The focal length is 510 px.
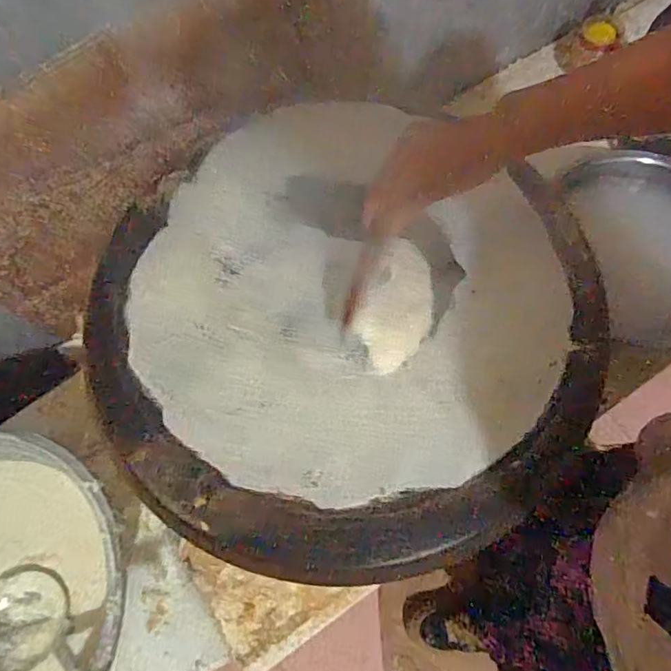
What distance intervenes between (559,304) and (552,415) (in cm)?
11.5

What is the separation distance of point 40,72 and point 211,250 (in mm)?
247

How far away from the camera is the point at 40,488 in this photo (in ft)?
2.236

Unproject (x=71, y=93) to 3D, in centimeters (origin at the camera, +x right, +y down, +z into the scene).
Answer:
(-28.4, -26.4, 54.5)

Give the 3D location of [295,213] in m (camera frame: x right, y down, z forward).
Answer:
(-0.042, -0.135, 0.549)

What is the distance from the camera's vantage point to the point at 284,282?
522 mm

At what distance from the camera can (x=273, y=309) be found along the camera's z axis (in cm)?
51.4

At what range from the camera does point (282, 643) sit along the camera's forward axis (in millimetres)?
660

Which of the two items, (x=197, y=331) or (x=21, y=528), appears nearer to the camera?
(x=197, y=331)

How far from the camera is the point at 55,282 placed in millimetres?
790

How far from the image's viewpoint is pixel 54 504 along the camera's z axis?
0.673 meters

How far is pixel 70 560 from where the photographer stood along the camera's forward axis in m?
0.653

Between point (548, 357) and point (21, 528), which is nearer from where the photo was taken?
point (548, 357)

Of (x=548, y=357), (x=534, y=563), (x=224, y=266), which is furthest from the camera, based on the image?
(x=224, y=266)

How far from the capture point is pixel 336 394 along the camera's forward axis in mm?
483

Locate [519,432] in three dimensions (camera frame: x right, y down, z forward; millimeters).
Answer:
(169, 88, 464)

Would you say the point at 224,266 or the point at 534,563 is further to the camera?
the point at 224,266

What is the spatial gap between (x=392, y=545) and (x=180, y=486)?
7.57 inches

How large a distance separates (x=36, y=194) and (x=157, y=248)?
0.699ft

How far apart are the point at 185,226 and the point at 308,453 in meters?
0.284

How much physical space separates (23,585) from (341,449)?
46.6cm

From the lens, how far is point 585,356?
481 millimetres

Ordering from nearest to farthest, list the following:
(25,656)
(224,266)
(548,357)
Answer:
1. (548,357)
2. (224,266)
3. (25,656)
